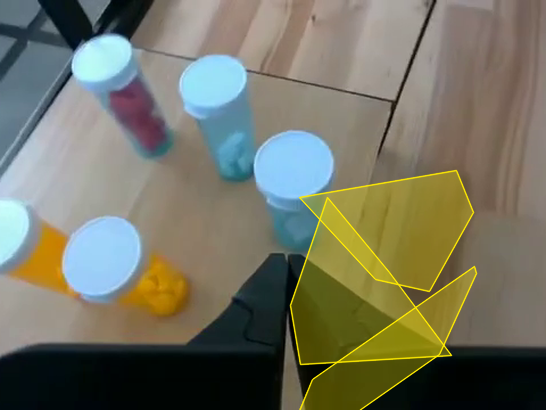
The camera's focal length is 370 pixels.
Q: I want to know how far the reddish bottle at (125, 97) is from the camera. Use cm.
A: 15.9 cm
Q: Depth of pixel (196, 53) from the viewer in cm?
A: 28.9 cm
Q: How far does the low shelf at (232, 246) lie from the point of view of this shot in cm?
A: 17.3 cm
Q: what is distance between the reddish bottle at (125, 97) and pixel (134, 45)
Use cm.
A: 16.9 cm
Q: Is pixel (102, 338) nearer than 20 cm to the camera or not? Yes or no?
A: Yes
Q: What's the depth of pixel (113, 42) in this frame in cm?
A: 15.1 cm
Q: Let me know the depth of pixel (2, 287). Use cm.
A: 17.4 cm
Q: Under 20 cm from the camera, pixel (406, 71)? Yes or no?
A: No
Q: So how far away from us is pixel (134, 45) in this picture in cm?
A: 29.8 cm
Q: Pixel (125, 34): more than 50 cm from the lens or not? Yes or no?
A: No
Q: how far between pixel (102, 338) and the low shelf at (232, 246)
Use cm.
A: 7.0 cm
